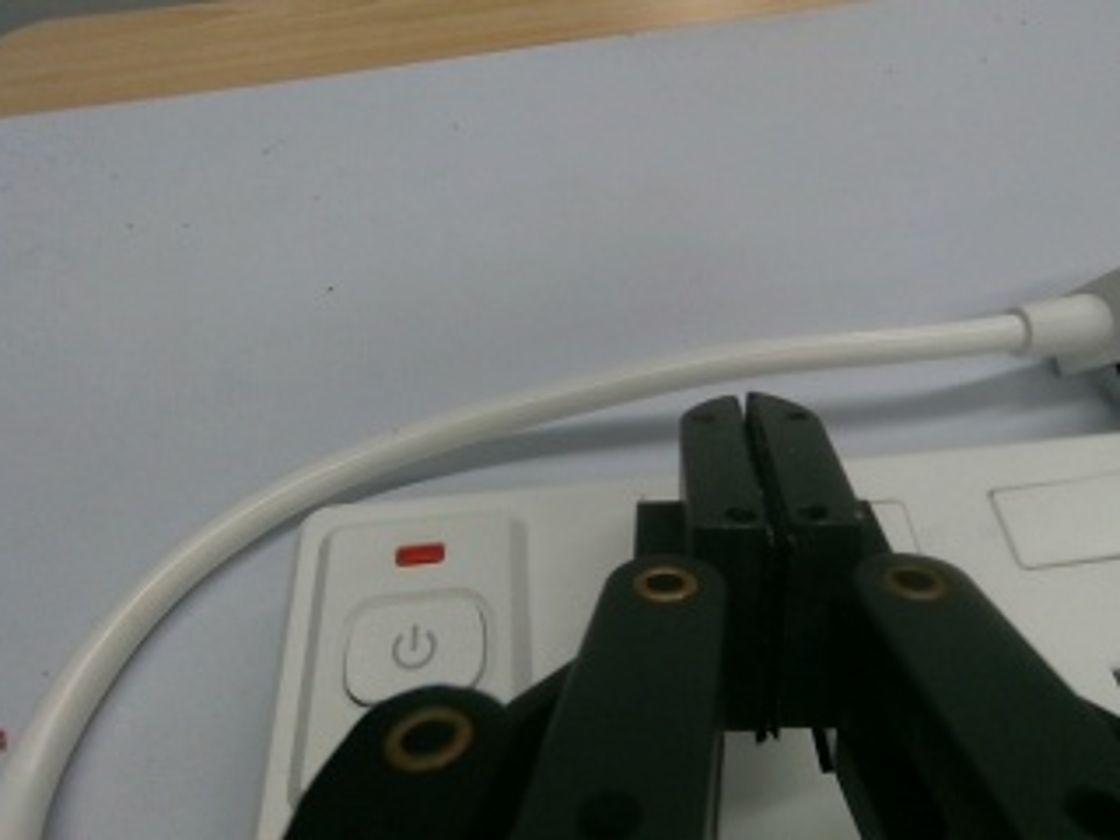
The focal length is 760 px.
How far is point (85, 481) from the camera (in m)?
0.142
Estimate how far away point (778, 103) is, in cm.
22.2
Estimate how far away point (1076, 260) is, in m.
0.191
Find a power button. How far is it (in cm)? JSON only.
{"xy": [414, 645], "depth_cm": 10.2}
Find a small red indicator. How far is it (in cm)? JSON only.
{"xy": [414, 554], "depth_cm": 10.9}
